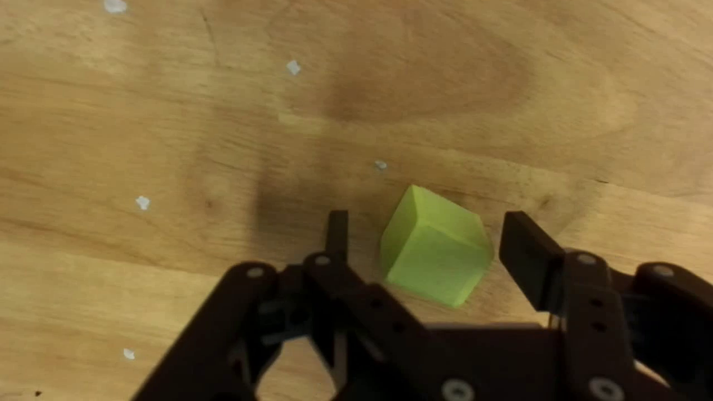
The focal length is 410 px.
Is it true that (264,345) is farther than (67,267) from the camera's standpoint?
No

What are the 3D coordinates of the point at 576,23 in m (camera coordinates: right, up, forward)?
(0.094, 0.078, 0.178)

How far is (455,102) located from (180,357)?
15.0cm

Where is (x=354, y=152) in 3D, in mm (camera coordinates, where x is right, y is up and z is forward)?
(-2, 23, 189)

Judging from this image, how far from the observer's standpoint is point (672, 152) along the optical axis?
0.642ft

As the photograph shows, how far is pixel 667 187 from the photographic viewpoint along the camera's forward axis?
0.201 metres

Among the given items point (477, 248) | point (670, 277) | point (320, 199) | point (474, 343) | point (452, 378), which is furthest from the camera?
point (320, 199)

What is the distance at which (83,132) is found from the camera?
0.593 ft

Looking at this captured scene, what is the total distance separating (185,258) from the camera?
20.2cm

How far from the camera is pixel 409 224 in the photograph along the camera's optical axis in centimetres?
16.5

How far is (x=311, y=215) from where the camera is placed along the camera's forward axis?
0.197m

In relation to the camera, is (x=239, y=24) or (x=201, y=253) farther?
(x=201, y=253)

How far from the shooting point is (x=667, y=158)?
19.6cm

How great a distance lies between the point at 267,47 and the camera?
0.174 meters

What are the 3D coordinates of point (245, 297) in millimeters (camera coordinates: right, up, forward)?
(-28, -24, 102)

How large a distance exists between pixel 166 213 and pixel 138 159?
1.10 inches

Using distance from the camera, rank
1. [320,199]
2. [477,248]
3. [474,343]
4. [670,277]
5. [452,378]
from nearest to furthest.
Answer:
[452,378] < [474,343] < [670,277] < [477,248] < [320,199]

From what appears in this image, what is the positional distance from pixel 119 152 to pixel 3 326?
115mm

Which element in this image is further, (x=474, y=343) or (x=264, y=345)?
(x=264, y=345)

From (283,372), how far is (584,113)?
203mm

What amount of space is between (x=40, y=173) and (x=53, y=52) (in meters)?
0.054

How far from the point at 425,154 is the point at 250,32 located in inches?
3.66

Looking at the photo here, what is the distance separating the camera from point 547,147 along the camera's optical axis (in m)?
0.193
